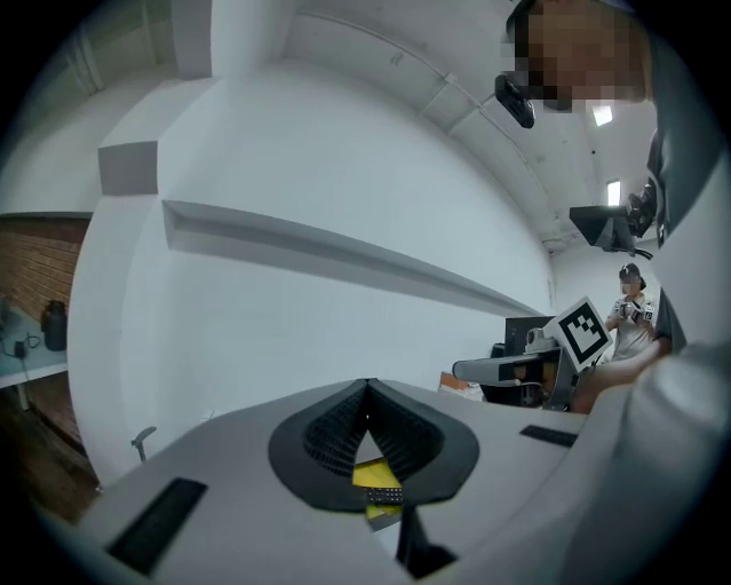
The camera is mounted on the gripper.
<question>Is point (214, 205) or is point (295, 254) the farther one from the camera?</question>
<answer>point (295, 254)</answer>
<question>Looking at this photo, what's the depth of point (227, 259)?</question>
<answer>approx. 61.1 cm</answer>
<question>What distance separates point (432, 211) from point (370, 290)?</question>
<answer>approx. 63.2 cm</answer>
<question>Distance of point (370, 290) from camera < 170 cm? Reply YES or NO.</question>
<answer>YES</answer>
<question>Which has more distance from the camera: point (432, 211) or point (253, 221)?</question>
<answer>point (432, 211)</answer>
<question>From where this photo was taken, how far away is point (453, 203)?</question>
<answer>approx. 109.4 cm</answer>
